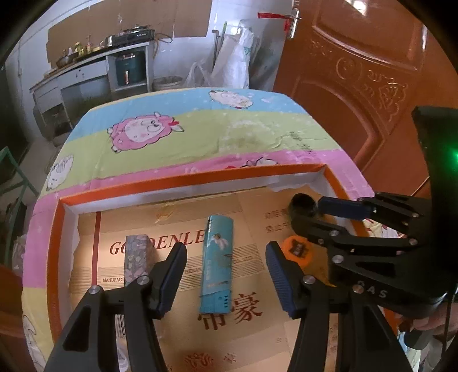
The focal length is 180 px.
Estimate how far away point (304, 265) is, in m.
0.127
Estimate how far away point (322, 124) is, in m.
0.572
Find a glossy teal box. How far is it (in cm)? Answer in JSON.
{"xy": [216, 265], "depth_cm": 12.2}
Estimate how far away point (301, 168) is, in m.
0.179
